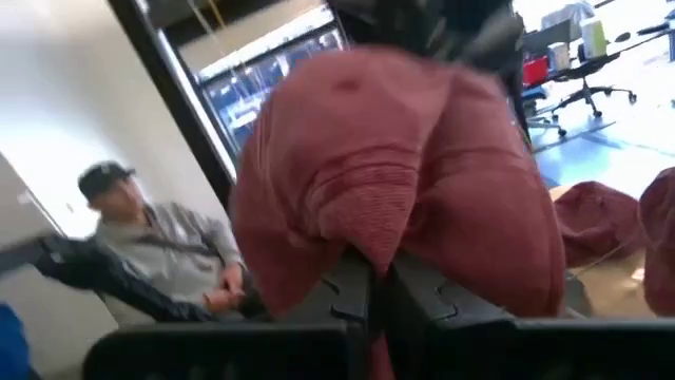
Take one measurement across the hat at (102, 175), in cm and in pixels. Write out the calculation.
Actual size ≈ 17.6 cm
Opposite edges: (81, 190), (119, 165)
Apparent size = sqrt((119 - 81)^2 + (190 - 165)^2) = 45 px
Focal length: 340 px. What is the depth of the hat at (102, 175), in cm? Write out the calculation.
Depth = focal length * actual size / apparent size = 340 * 17.6 / 45 = 133.0 cm
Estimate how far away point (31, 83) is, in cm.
265.7
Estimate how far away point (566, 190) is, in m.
0.755
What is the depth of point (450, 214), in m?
0.105
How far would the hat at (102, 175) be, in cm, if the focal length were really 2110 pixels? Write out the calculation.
Depth = focal length * actual size / apparent size = 2110 * 17.6 / 45 = 825.2 cm
